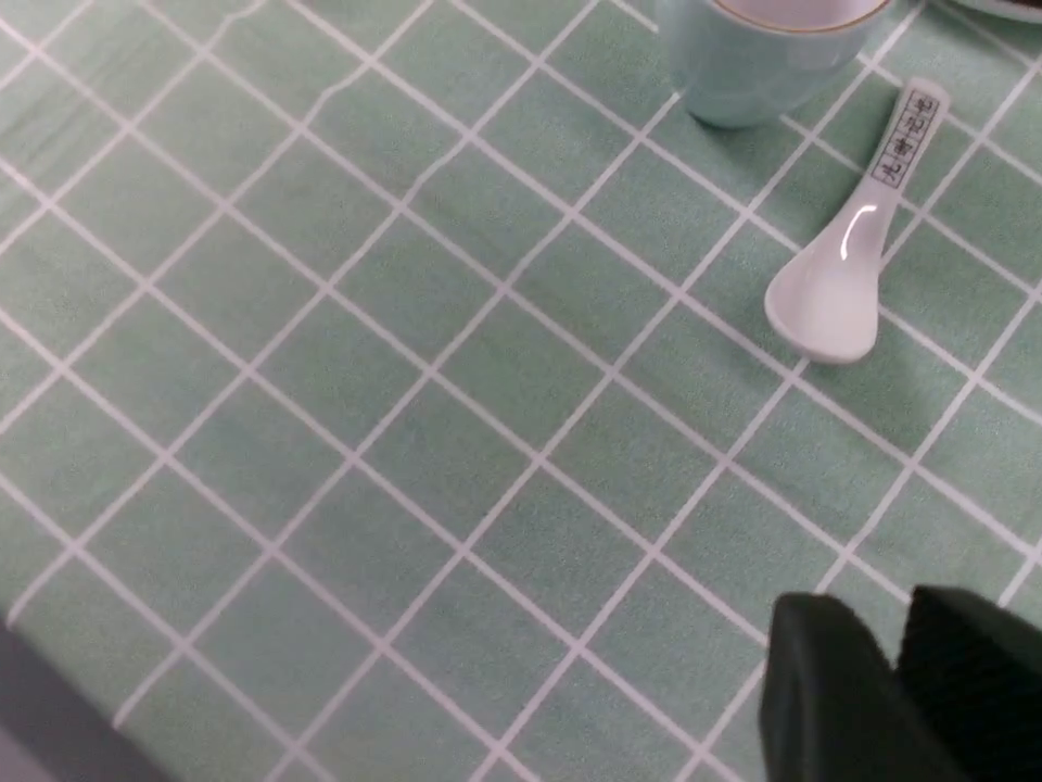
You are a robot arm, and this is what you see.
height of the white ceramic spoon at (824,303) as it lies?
around 0.028 metres
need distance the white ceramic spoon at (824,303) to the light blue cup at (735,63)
around 0.082 metres
